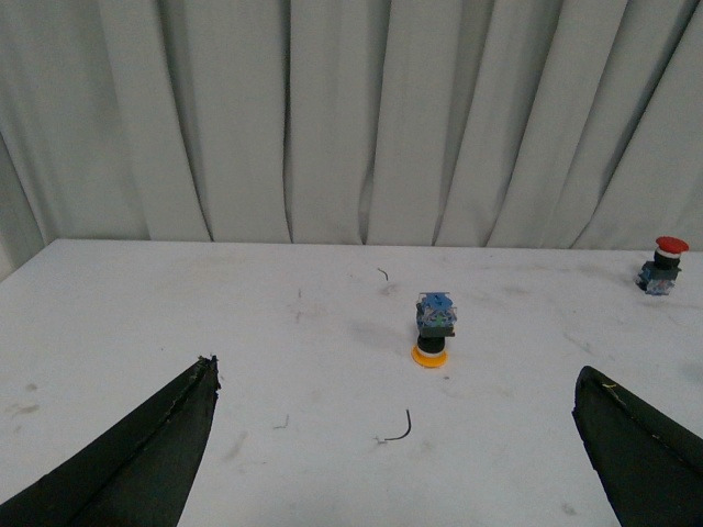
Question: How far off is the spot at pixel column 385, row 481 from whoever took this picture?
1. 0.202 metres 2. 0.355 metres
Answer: 2.

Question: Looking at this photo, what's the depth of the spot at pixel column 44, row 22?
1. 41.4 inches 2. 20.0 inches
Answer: 2.

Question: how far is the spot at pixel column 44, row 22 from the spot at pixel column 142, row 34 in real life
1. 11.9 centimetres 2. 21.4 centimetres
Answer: 1.

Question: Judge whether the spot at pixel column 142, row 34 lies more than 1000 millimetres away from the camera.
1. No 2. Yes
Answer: 1.

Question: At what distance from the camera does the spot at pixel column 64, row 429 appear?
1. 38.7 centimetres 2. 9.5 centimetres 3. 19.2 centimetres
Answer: 1.

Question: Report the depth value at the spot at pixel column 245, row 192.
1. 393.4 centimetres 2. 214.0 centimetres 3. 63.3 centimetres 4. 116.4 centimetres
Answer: 3.

